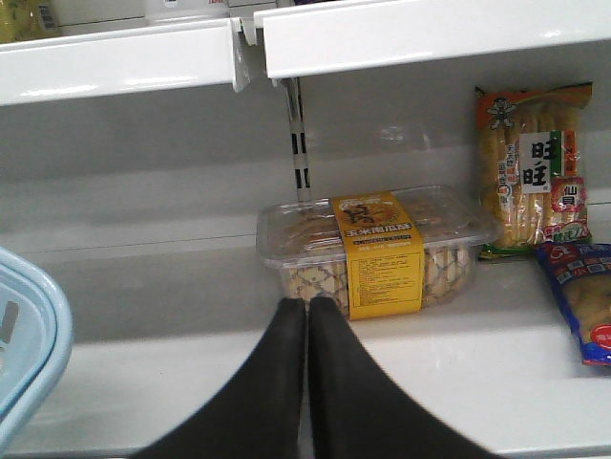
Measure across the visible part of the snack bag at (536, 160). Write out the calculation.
Real size ≈ 17.7 cm
Edge pixels: (534, 91), (539, 243)
Size in pixels = sqrt((539 - 534)^2 + (243 - 91)^2) = 152 px
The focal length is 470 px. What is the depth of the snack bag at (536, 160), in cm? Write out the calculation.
Distance = focal length * real size / size in pixels = 470 * 17.7 / 152 = 54.7 cm
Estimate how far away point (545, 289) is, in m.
0.50
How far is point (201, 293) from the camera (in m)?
0.58
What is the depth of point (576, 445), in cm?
32.8
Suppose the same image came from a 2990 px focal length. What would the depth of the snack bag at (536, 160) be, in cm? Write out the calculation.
Distance = focal length * real size / size in pixels = 2990 * 17.7 / 152 = 348.2 cm
